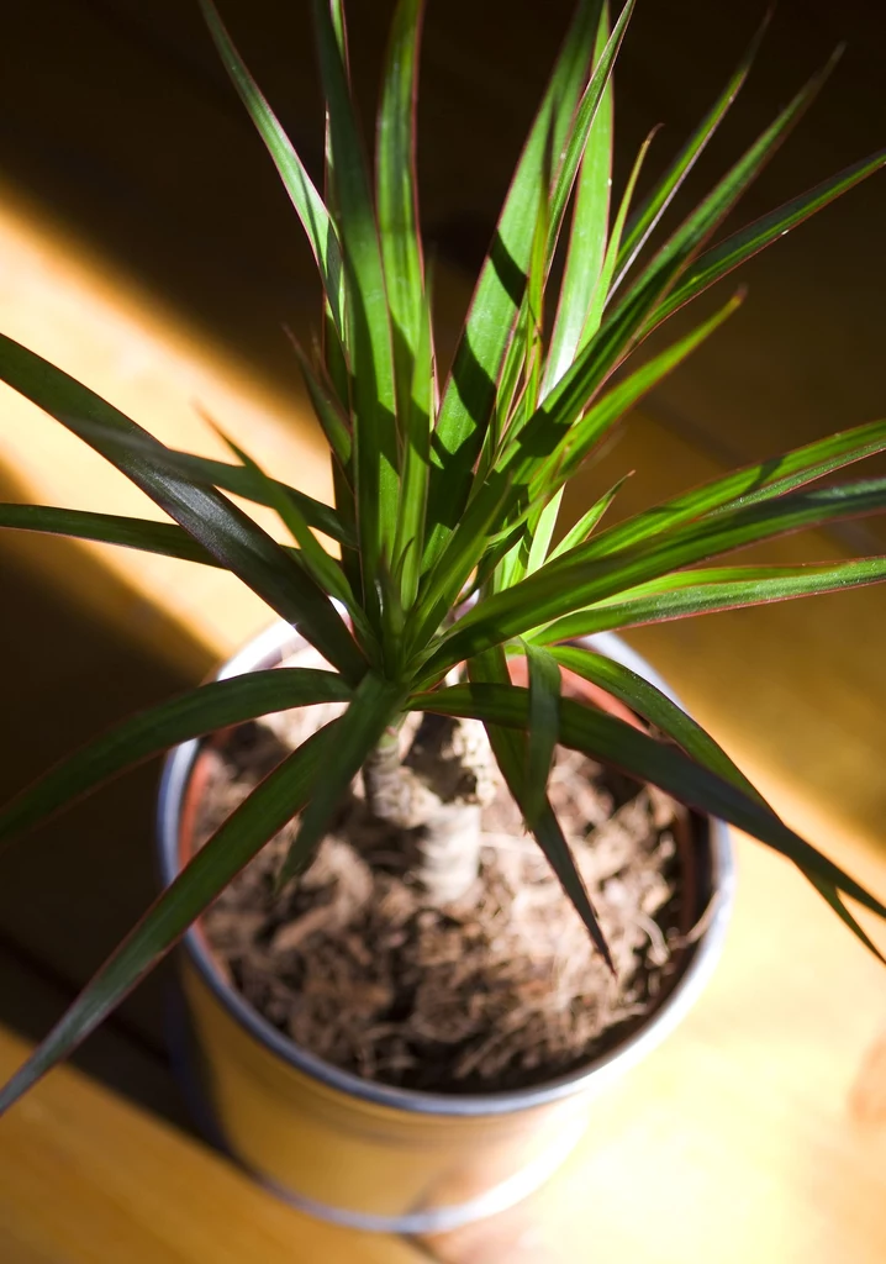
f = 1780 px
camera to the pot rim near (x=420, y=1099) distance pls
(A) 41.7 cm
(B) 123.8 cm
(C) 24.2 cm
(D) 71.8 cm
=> (A)
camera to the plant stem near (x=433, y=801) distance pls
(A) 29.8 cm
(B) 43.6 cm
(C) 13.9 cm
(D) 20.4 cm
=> (B)
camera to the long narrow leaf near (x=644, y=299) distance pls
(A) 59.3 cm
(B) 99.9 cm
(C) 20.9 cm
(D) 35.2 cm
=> (D)
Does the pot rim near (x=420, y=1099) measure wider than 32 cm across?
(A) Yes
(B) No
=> (B)
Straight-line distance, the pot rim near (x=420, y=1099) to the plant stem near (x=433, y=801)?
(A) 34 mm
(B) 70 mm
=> (B)
